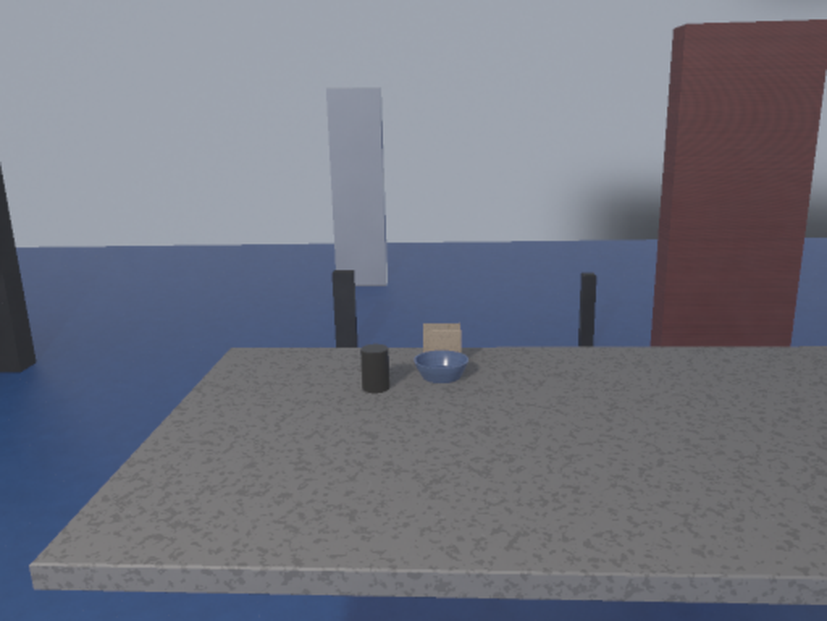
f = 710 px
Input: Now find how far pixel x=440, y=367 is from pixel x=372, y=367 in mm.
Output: 136 millimetres.
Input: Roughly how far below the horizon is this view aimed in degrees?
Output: 16°.
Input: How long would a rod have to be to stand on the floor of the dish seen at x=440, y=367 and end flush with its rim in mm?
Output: 22 millimetres.
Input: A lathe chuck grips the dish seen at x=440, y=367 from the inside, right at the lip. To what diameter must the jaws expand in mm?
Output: 79 millimetres.
